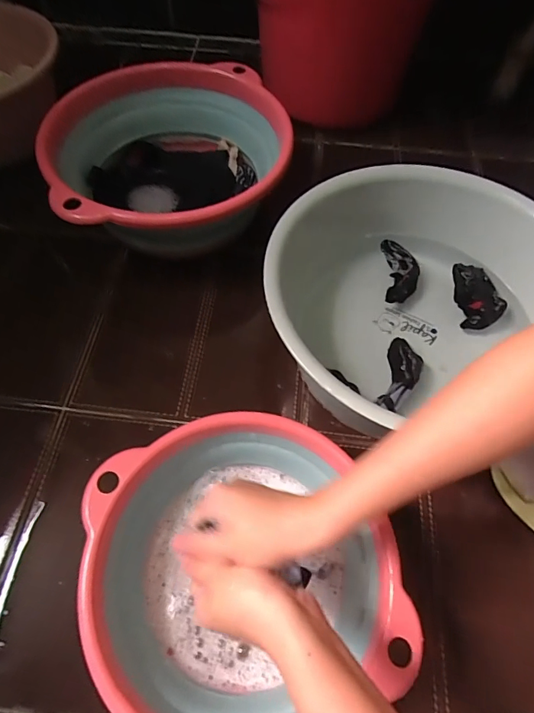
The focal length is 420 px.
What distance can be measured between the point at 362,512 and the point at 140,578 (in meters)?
0.262

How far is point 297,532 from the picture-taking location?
0.288 metres

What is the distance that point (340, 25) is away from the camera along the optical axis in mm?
707

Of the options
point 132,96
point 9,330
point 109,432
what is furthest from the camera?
point 9,330

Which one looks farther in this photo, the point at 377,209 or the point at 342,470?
the point at 377,209

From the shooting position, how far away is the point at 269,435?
444mm

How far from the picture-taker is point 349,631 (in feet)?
1.238

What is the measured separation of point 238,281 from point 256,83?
0.316 m

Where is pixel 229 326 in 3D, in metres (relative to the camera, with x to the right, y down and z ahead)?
(-0.073, -0.058, 0.808)

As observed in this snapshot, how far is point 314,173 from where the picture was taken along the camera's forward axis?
0.807 metres

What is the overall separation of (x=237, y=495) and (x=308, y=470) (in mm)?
150

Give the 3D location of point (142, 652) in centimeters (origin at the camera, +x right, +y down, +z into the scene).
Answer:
(-11.1, 26.4, 37.5)

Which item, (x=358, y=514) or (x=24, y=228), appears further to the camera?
(x=24, y=228)

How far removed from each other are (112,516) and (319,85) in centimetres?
90.7

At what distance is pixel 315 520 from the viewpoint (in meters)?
0.291

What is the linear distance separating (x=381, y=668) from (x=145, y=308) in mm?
613

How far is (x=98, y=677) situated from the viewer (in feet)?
1.055

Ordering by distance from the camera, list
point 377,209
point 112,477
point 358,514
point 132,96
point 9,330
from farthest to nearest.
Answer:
1. point 9,330
2. point 132,96
3. point 377,209
4. point 112,477
5. point 358,514

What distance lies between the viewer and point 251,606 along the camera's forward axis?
10.65 inches

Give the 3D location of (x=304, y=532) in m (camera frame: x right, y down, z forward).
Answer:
(0.025, 0.121, 0.287)

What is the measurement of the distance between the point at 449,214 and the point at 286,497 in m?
0.477

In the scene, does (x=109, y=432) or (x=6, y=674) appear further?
(x=109, y=432)

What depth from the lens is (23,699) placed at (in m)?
0.390
